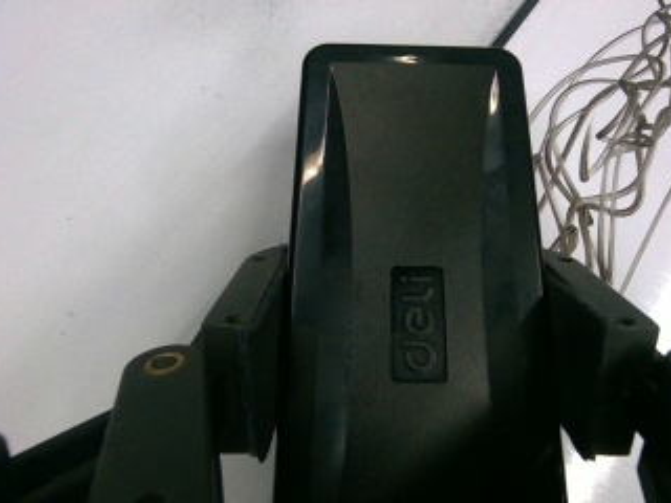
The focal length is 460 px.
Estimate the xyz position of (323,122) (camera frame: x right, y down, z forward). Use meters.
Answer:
(-0.002, -0.025, 0.088)

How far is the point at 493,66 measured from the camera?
89 millimetres

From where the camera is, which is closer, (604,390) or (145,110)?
(604,390)

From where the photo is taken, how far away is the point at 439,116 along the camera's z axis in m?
0.086

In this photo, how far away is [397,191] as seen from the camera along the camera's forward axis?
0.270 ft

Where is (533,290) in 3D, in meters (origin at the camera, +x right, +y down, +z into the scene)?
(0.034, 0.007, 0.077)

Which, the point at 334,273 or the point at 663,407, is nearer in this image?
the point at 663,407

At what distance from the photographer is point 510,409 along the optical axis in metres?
0.071

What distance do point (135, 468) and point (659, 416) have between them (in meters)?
0.065

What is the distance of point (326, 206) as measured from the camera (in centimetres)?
8.3

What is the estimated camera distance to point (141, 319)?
13.0 cm

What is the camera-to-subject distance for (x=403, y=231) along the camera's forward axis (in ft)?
0.264

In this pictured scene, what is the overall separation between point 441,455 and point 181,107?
12.9cm

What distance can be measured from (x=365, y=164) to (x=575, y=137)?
7.8 cm

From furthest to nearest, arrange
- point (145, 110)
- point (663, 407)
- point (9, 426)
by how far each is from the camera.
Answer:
point (145, 110) > point (9, 426) > point (663, 407)

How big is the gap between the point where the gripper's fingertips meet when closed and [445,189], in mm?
36

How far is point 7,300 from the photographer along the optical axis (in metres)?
0.136

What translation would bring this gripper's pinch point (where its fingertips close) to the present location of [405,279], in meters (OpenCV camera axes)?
(-0.005, -0.003, -0.035)

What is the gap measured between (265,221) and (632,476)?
0.362ft

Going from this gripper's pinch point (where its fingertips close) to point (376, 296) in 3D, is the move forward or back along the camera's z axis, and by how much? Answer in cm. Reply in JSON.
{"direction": "back", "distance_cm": 3.5}

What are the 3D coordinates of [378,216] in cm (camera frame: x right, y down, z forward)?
(0.8, -0.6, 8.1)

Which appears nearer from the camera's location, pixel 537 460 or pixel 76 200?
pixel 537 460

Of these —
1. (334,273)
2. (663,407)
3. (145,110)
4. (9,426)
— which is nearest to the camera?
(663,407)

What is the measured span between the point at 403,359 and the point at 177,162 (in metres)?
0.102

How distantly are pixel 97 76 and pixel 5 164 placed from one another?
40 millimetres

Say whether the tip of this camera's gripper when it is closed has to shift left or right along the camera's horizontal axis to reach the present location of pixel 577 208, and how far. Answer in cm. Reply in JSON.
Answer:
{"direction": "right", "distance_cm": 4.9}

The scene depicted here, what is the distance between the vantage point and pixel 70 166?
147 mm
